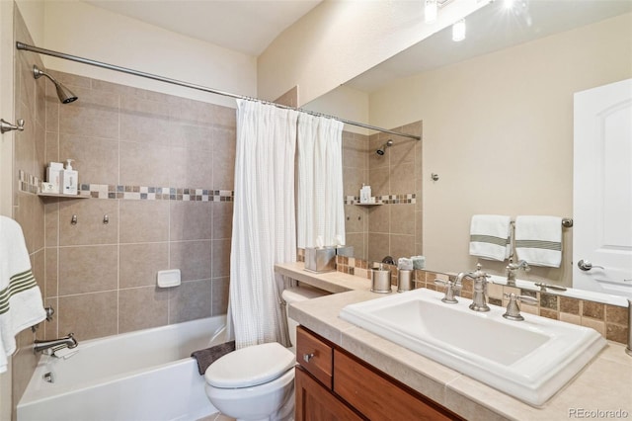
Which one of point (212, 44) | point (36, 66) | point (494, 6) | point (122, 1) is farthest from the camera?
point (212, 44)

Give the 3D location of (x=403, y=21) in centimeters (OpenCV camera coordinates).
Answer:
(44, -96, 141)

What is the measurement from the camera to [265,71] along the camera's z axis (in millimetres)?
2645

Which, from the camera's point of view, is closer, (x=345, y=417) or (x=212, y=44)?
(x=345, y=417)

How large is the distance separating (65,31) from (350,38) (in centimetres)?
199

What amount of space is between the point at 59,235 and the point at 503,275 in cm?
261

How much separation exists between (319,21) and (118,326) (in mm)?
2700

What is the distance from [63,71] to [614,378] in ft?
10.0

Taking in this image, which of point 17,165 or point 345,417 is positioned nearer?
point 345,417

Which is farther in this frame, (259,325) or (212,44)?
(212,44)

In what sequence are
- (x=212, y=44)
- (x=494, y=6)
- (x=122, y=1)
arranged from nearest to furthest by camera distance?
1. (x=494, y=6)
2. (x=122, y=1)
3. (x=212, y=44)

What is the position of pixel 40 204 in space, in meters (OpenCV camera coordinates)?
(-1.78, -0.04, 1.81)

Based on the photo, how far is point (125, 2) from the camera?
2.01 m

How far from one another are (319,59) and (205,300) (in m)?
2.17

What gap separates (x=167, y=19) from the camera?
7.16ft

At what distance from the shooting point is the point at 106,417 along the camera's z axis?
57.2 inches

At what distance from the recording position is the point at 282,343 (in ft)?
6.53

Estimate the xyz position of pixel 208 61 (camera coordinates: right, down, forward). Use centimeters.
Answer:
(-96, -134, 251)

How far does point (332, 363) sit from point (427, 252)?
68cm

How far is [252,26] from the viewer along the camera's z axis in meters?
2.27

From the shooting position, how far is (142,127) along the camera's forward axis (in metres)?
2.20

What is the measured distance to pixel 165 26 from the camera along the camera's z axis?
2.27 meters

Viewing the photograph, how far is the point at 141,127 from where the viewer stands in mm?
2193
